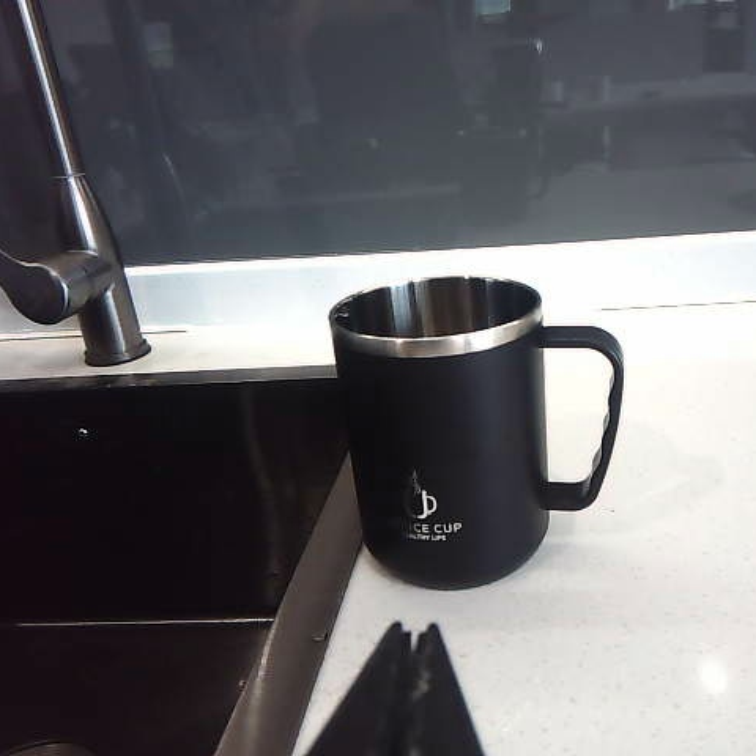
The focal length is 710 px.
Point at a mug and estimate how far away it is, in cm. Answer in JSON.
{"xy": [438, 355], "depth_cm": 24.5}
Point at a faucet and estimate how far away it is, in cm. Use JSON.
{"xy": [77, 282], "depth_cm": 50.7}
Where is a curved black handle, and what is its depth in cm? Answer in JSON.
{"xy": [567, 496], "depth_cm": 29.8}
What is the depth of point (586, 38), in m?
0.55
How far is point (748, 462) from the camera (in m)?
0.37
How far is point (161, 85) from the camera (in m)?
0.56
